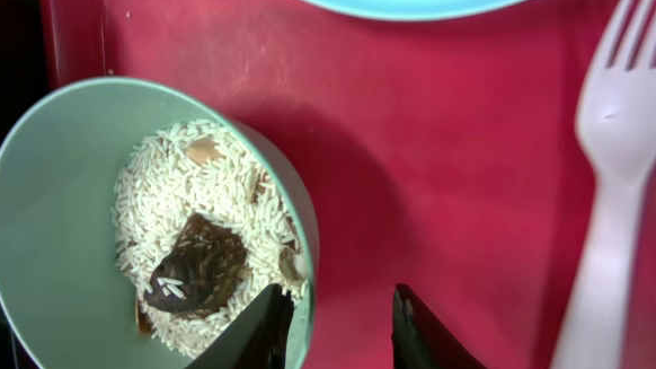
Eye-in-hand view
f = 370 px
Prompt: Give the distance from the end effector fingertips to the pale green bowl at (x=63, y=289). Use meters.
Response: 0.114 meters

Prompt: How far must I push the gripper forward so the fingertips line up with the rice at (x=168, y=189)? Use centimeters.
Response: 5.6 centimeters

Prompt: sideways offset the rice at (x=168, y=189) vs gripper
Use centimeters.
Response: left by 6.8 centimeters

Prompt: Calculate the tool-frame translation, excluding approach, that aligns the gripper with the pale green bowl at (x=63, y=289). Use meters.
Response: left by 0.105 meters, down by 0.028 meters

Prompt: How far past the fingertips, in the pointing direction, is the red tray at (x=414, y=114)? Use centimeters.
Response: 5.8 centimeters

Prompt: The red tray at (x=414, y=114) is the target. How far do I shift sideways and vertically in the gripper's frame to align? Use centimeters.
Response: right by 2.7 centimeters, up by 3.3 centimeters

